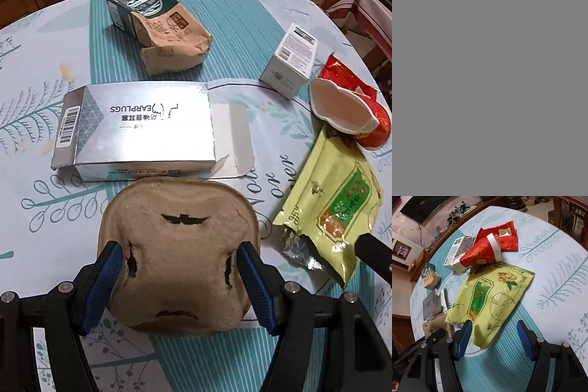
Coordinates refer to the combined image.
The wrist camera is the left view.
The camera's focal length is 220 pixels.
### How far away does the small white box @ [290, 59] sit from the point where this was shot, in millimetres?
Roughly 144 mm.

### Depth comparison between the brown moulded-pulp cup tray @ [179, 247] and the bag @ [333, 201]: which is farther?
The bag.

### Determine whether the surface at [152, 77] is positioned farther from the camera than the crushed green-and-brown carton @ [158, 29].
Yes.

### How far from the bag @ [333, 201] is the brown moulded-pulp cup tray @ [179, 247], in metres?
Roughly 0.125 m.

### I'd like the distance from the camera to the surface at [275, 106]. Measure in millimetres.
Roughly 174 mm.

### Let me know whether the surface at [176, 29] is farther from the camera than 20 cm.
No.

